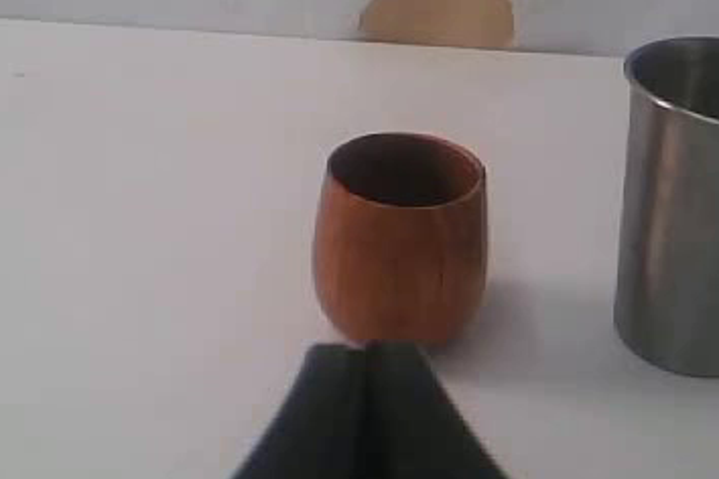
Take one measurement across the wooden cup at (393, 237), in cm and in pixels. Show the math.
Real span ≈ 6.8 cm
Edges: (316, 232), (486, 245)
Span in pixels = √((486 - 316)² + (245 - 232)²) = 170 px
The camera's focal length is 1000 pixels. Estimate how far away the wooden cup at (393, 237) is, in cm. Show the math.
Distance = focal length × real span / span in pixels = 1000 × 6.8 / 170 = 40.0 cm
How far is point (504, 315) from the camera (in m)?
0.437
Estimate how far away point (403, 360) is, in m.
0.111
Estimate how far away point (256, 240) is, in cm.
48.5
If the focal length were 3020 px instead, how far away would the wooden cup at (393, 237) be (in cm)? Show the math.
Distance = focal length × real span / span in pixels = 3020 × 6.8 / 170 = 120.8 cm
